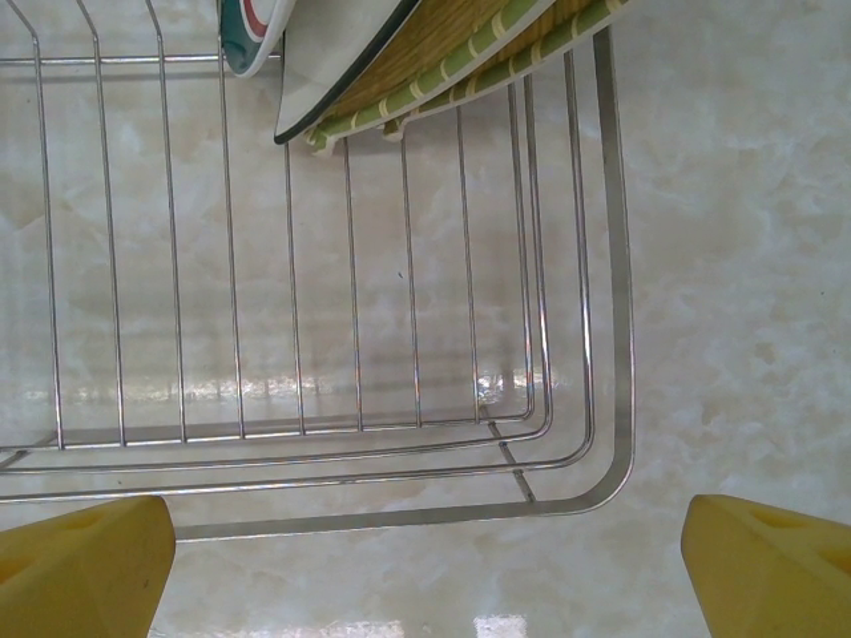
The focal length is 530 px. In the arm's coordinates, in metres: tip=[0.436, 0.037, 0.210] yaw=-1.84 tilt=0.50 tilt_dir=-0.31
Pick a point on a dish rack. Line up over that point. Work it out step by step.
Dish rack: pixel (432, 425)
Going straight down, the gripper lands at: (417, 404)
Error right in the picture ≈ 0.008 m
Error up in the picture ≈ -0.011 m
Picture right, in the arm's axes = (cos(yaw), sin(yaw)) = (cos(-1.84), sin(-1.84)) = (-0.266, -0.964)
Picture up, in the arm's axes = (-sin(yaw), cos(yaw)) = (0.964, -0.266)
Move = error right * picture right + error up * picture up = 0.008 * (-0.266, -0.964) + (-0.011) * (0.964, -0.266) = (-0.013, -0.005) m
Target = tip + move = (0.436, 0.037) + (-0.013, -0.005) = (0.423, 0.032) m
Length of the move = sqrt((-0.013)^2 + (-0.005)^2) = 0.014 m
Lined up before the move (within 0.02 m)? 0.014 < 0.02, so yes
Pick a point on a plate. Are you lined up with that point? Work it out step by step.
Plate: pixel (253, 25)
Going straight down, the gripper lands at: (417, 404)
Error right in the picture ≈ -0.071 m
Error up in the picture ≈ 0.167 m
Picture right, in the arm's axes = (cos(yaw), sin(yaw)) = (cos(-1.84), sin(-1.84)) = (-0.266, -0.964)
Picture up, in the arm's axes = (-sin(yaw), cos(yaw)) = (0.964, -0.266)
Move = error right * picture right + error up * picture up = -0.071 * (-0.266, -0.964) + 0.167 * (0.964, -0.266) = (0.180, 0.024) m
Target = tip + move = (0.436, 0.037) + (0.180, 0.024) = (0.616, 0.061) m
Length of the move = sqrt(0.180^2 + 0.024^2) = 0.182 m
Lined up (within 0.02 m)? 0.182 >= 0.02, so no
